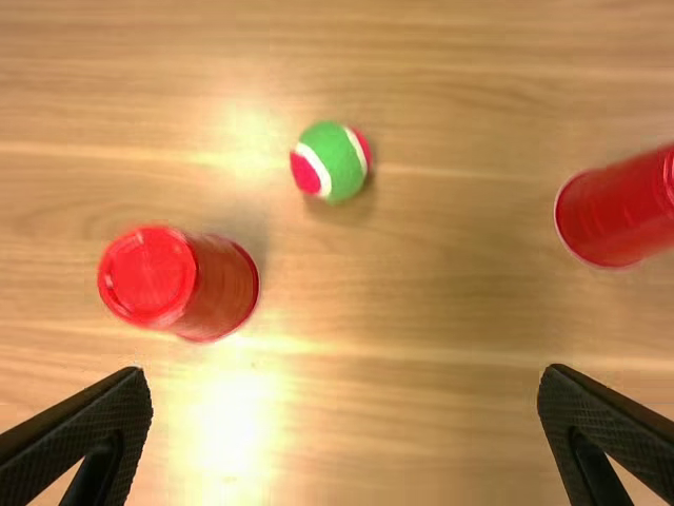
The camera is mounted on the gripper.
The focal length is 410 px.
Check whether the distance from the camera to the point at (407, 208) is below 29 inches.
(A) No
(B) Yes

(B) Yes

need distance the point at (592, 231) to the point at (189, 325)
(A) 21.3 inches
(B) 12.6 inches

(B) 12.6 inches

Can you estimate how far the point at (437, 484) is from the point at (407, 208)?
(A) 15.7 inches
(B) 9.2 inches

(B) 9.2 inches

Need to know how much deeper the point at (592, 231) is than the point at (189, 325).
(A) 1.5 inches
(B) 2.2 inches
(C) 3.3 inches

(B) 2.2 inches

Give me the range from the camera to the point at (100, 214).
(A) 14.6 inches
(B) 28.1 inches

(A) 14.6 inches

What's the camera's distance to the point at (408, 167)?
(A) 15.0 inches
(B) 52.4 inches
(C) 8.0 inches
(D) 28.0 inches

(A) 15.0 inches

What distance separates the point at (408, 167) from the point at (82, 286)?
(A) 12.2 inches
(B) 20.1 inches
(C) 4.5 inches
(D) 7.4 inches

(A) 12.2 inches

